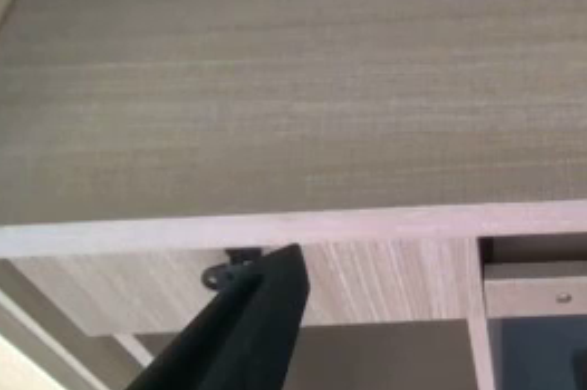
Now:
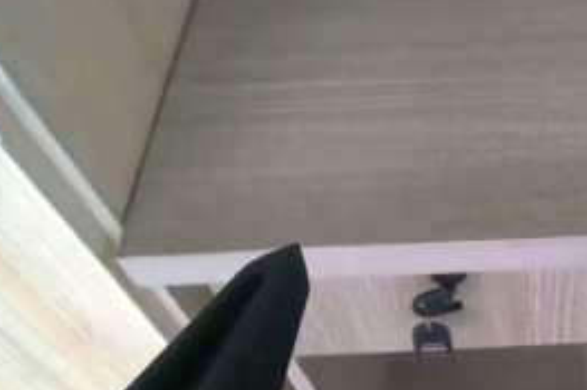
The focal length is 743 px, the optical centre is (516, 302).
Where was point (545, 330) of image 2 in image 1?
[362, 308]
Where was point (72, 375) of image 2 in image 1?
out of view
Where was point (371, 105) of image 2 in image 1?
[172, 86]
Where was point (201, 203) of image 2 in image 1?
out of view
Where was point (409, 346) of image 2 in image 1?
hidden
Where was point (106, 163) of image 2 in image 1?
out of view
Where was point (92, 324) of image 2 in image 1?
out of view
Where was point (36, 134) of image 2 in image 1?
out of view
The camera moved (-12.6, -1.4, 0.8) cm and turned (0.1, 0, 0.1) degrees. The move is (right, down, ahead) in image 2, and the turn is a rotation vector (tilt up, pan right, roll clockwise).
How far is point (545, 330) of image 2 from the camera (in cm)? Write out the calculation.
Match in image 1: (362, 308)
Lens distortion: small
Without the rotation = (362, 308) rotated by (-0.1, 0, -0.1) degrees = (362, 310)
Parallax in x = 362 - 545 = -183 px
Pixels from centre = 362 - 516 = -154 px
Depth = (focal length · move right - pixels from centre · move ahead) / parallax = (743 · (-12.6) - (-154) · 0.8) / (-183) = (-9361.8 - (-123.2)) / (-183) = -9238.6 / (-183) = 50.5 cm
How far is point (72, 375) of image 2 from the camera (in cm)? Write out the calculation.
Match in image 1: out of view, so can't triangulate
Estimated depth ≈ 50.8 cm
